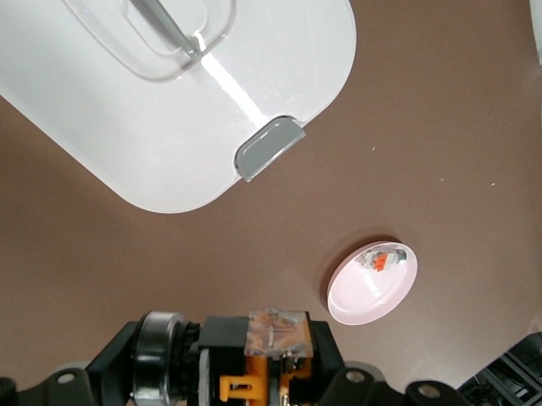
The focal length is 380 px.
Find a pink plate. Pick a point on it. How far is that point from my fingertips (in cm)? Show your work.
Where the fingertips would meet: at (226, 349), depth ≈ 16.4 cm
Pink plate: at (367, 285), depth ≈ 67.6 cm
Forward = object depth - fingertip depth = 67.6 - 16.4 = 51.2 cm
Right of the fingertips ≈ 22.4 cm
Down from the fingertips ≈ 8.0 cm
Total distance = √(forward² + right² + down²) = √(51.2² + 22.4² + 8.0²) = 56.5 cm
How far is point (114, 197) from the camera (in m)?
0.46
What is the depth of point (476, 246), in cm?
74.4
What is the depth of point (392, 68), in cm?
49.6
